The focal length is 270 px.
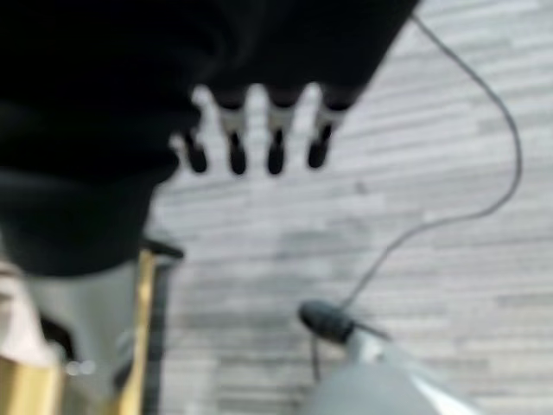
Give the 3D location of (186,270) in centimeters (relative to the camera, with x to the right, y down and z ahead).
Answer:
(-20.5, 13.1, 72.1)

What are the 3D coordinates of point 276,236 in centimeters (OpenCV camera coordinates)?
(3.1, 3.9, 67.7)

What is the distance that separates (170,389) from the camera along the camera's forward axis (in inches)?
25.51

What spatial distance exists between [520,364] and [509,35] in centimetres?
75.4

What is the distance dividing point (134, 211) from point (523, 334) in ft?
2.266

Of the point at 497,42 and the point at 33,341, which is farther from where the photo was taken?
the point at 497,42

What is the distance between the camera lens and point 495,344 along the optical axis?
0.505m

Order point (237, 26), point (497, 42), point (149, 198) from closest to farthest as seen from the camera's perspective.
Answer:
1. point (237, 26)
2. point (149, 198)
3. point (497, 42)

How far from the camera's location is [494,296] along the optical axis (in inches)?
20.68

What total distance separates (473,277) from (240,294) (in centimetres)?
49.4

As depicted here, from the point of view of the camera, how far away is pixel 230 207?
0.737 metres

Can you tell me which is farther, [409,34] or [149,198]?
[409,34]

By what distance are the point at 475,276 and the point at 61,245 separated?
67.1 cm

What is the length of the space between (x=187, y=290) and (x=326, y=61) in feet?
2.214

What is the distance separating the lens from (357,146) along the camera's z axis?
0.684m

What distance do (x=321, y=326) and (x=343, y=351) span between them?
7.2cm

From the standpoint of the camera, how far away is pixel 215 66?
0.098 meters

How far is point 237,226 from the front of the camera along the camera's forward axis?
71.5 cm

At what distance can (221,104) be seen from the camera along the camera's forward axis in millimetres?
153

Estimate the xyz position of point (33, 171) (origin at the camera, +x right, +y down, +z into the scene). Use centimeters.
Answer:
(-7.3, -1.6, 8.6)

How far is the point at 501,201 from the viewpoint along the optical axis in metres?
0.566

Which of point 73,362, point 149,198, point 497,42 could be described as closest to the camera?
point 149,198
